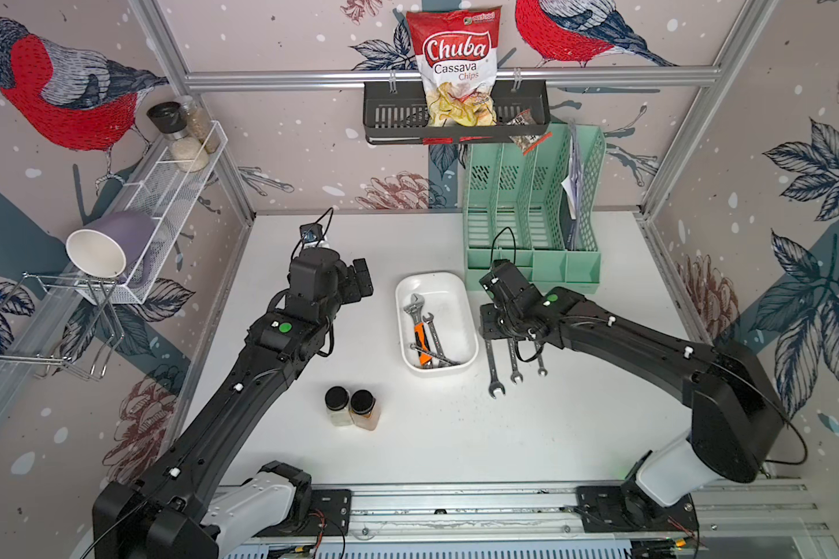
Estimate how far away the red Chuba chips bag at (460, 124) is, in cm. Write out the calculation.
Actual size ≈ 14.4 cm
Opposite edges: (427, 125), (494, 123)
Size in the image = √((494 - 427)² + (125 - 123)²) = 67 px
Focal length ≈ 420 px
Distance from the camera = focal length · actual size / size in the image = 420 · 14.4 / 67 = 90.3 cm
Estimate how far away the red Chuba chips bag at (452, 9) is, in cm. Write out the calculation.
Actual size ≈ 18.1 cm
Opposite edges: (405, 11), (500, 7)
Size in the image = √((500 - 405)² + (11 - 7)²) = 95 px
Distance from the camera = focal length · actual size / size in the image = 420 · 18.1 / 95 = 80.0 cm
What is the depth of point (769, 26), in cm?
83.7
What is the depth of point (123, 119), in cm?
79.8
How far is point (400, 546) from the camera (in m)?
0.726
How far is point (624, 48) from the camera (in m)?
0.940
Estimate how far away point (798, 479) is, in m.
0.790
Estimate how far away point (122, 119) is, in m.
0.798
